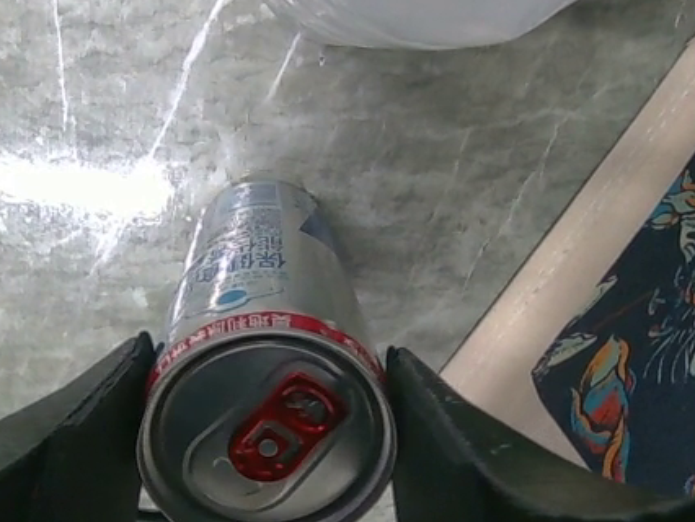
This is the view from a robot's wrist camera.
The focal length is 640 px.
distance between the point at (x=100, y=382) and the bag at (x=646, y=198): 211 millimetres
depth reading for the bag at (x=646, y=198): 246 millimetres
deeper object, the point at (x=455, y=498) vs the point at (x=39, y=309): the point at (x=39, y=309)
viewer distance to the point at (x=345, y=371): 123 millimetres
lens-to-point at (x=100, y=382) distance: 111 millimetres
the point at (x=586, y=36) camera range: 239 millimetres
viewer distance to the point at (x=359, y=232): 252 millimetres
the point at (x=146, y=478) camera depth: 121 millimetres
